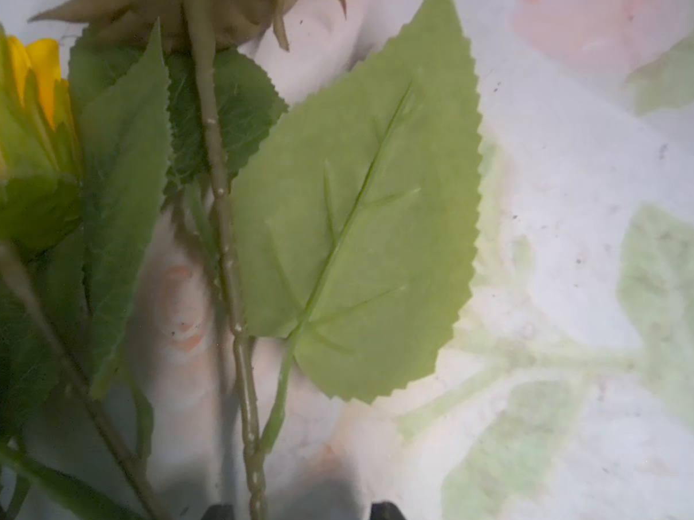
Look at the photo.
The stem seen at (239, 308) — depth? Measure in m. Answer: The camera is 0.097 m from the stem seen at (239, 308).
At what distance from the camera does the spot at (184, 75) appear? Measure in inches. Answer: It's about 4.2 in away.
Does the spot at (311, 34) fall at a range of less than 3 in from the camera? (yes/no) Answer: No
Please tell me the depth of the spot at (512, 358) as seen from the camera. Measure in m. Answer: I'd estimate 0.111 m.
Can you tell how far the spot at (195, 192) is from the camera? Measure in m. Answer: Looks like 0.104 m.
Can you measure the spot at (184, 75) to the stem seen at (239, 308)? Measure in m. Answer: Around 0.063 m, point to point.
